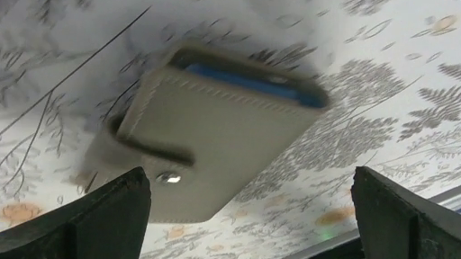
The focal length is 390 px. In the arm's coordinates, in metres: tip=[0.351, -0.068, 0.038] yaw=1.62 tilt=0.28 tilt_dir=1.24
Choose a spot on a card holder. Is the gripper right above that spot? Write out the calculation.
Card holder: at (205, 129)
Where the gripper would land: (240, 138)
Gap right in the image: about -0.012 m
Gap up in the image: about 0.011 m
Image right, in the arm's axes = (cos(yaw), sin(yaw)) = (cos(1.62), sin(1.62)) = (-0.049, 0.999)
Image up, in the arm's axes = (-sin(yaw), cos(yaw)) = (-0.999, -0.049)
Move = gap right * image right + gap up * image up = -0.012 * (-0.049, 0.999) + 0.011 * (-0.999, -0.049) = (-0.010, -0.013) m
Goal = tip + move = (0.351, -0.068) + (-0.010, -0.013) = (0.341, -0.081) m
Distance to move = sqrt((-0.010)^2 + (-0.013)^2) = 0.016 m
Lined up (within 0.02 m)? 0.016 < 0.02, so yes
